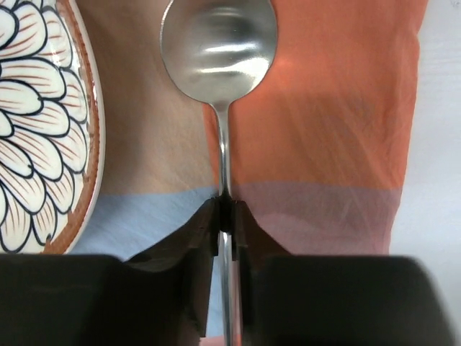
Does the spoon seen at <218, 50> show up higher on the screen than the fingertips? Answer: yes
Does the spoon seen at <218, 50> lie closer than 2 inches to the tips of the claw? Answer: no
